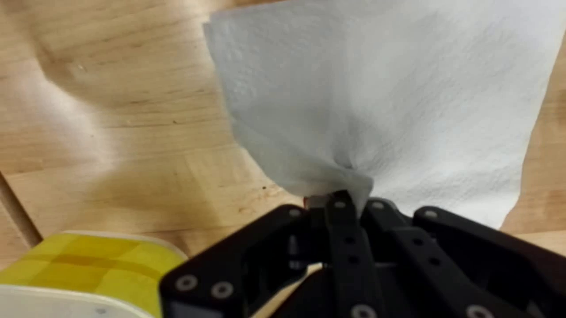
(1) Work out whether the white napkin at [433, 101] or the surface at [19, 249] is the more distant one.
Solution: The surface at [19, 249].
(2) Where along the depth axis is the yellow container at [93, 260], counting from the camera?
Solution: About 6.6 in.
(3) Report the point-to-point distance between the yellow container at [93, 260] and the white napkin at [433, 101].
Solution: About 7.3 in.
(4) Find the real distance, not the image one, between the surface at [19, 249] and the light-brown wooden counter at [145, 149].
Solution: About 5.2 in.
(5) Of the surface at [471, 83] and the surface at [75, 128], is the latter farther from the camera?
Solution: Yes.
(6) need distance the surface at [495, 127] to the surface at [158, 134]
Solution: About 6.6 in.
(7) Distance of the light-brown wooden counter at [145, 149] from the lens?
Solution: About 6.9 in.
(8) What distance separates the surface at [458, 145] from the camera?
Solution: About 6.2 in.
